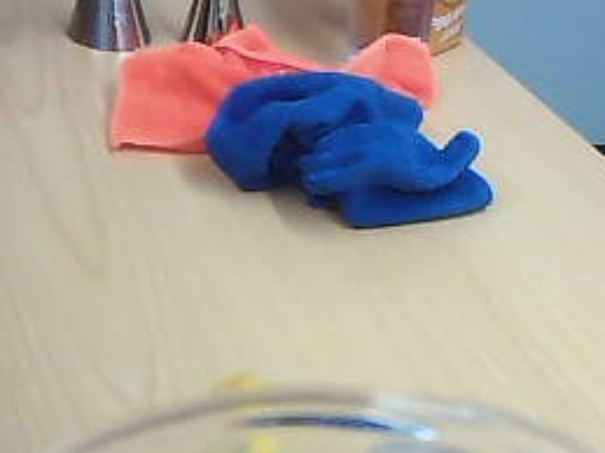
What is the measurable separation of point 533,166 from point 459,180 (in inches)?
4.00

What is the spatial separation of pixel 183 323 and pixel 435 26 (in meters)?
0.42

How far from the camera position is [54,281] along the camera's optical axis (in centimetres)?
56.2

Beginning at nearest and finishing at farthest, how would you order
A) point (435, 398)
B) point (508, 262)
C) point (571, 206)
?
point (435, 398) < point (508, 262) < point (571, 206)

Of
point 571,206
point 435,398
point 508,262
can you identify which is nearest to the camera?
point 435,398

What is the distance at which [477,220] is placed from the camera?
66.2cm

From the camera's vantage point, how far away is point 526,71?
7.539ft

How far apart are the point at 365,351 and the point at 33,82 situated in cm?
35.1

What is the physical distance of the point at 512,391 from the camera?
51.3cm

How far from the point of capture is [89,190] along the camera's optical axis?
646 mm

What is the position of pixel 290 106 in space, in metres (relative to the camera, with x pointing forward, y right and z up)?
(0.640, -0.006, 0.070)

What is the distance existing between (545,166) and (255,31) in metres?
0.25

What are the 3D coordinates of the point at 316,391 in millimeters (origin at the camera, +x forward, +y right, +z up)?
(488, 6, -76)

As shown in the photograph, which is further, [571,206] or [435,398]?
[571,206]

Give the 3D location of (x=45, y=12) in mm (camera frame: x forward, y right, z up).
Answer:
(883, -194, 163)

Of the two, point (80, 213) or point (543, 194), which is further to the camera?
point (543, 194)

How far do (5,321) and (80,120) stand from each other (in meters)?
0.23

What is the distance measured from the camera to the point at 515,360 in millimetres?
535

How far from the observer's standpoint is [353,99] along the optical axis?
63.9cm

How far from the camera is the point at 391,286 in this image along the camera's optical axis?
58.7cm

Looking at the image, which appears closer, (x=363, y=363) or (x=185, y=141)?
(x=363, y=363)

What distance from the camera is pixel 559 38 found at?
7.486 feet

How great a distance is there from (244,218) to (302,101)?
3.01 inches
